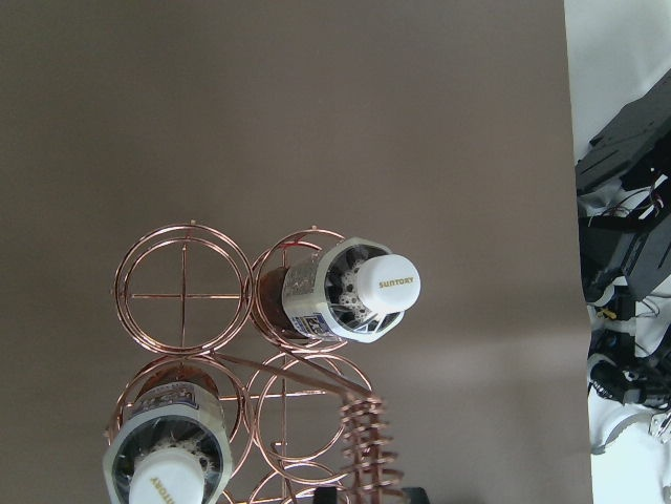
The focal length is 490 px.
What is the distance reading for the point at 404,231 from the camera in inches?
22.14

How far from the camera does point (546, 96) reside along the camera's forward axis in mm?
623

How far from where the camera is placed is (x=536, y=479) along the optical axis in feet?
1.912

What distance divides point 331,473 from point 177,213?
316 mm

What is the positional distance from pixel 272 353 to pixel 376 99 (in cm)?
31.0

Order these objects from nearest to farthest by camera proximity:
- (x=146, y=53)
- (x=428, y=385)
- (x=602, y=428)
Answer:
(x=146, y=53) → (x=428, y=385) → (x=602, y=428)

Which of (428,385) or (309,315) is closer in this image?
(309,315)

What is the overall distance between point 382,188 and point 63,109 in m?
0.337

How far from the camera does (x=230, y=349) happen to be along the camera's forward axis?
50.6 centimetres

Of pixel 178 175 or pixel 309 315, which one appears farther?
pixel 178 175

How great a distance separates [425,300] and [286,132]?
24.6cm

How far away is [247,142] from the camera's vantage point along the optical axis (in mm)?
523

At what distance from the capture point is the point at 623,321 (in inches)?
27.95

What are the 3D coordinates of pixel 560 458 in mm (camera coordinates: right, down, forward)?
(273, 247, 592)

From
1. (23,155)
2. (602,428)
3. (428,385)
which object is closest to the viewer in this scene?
(23,155)

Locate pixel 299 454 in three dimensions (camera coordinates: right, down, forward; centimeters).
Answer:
(-3.9, 21.1, 51.6)

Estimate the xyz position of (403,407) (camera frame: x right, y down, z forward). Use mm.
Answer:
(75, 172, 548)

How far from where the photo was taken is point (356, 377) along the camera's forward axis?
536 mm

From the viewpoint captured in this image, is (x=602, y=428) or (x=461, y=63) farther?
(x=602, y=428)

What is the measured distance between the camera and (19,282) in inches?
18.07

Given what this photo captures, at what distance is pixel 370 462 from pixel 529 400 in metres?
0.508

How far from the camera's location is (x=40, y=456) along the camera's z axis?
0.455 metres

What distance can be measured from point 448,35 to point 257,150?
0.914 feet
